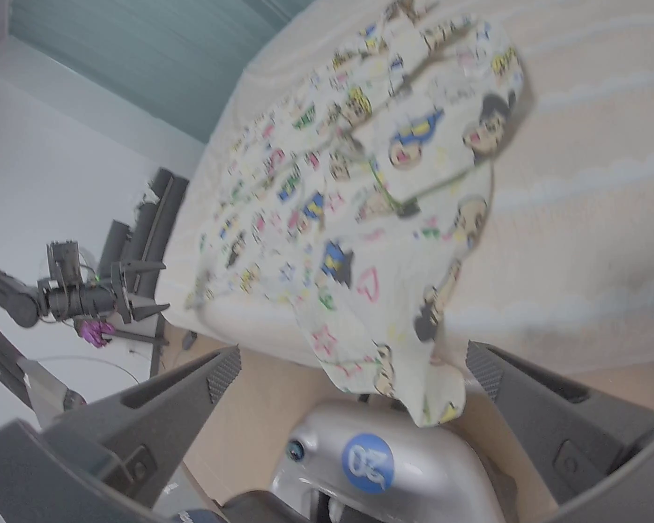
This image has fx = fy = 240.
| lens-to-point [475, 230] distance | 14.0 centimeters |
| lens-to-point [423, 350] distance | 15.3 centimeters |
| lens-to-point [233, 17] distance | 105.6 centimeters |
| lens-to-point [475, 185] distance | 14.7 centimeters |
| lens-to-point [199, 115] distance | 190.4 centimeters |
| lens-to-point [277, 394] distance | 88.9 centimeters |
